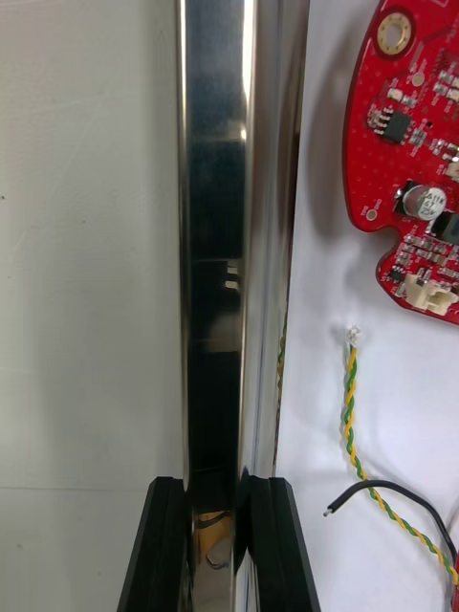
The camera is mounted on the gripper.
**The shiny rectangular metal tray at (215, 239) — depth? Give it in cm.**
It's 6.3cm away.

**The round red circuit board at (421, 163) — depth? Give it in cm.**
It's 7.4cm away.

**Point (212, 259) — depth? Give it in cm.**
It's 6.4cm away.

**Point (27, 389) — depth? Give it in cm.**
It's 11.0cm away.

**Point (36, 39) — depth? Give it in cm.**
It's 8.1cm away.

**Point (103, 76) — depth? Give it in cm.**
It's 8.3cm away.

